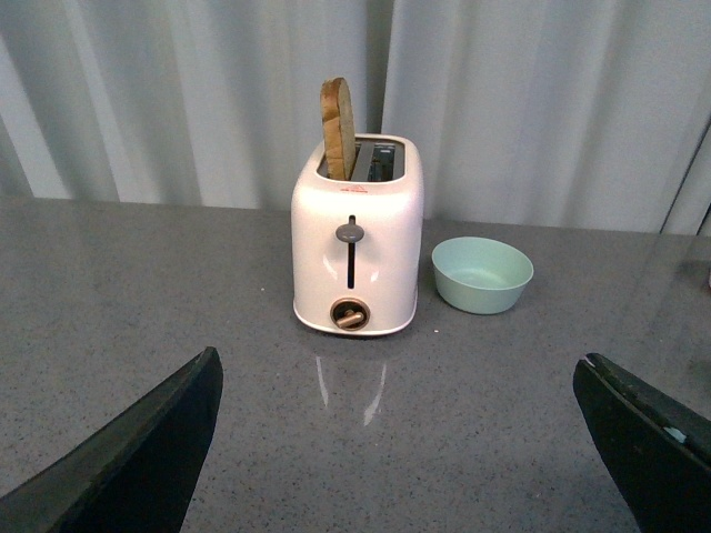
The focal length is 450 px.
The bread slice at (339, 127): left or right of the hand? Left
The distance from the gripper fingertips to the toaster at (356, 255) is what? About 12.0 inches
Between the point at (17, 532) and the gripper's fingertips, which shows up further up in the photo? The gripper's fingertips
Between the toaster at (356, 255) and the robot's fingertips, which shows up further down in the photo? The robot's fingertips
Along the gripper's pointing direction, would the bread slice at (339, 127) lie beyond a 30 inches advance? No
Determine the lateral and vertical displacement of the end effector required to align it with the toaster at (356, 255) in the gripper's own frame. Left 0.3 inches, down 4.7 inches
